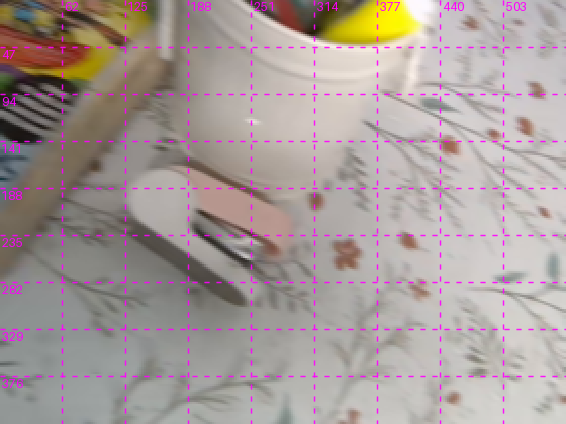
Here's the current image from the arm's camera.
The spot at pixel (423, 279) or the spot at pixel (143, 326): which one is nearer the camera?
the spot at pixel (143, 326)
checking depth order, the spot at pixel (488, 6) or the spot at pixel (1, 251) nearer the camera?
the spot at pixel (1, 251)
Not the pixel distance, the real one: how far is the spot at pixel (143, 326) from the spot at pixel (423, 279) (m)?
0.140 m
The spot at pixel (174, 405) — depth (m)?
0.213 m
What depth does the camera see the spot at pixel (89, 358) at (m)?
0.214 m
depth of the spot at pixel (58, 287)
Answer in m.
0.222 m
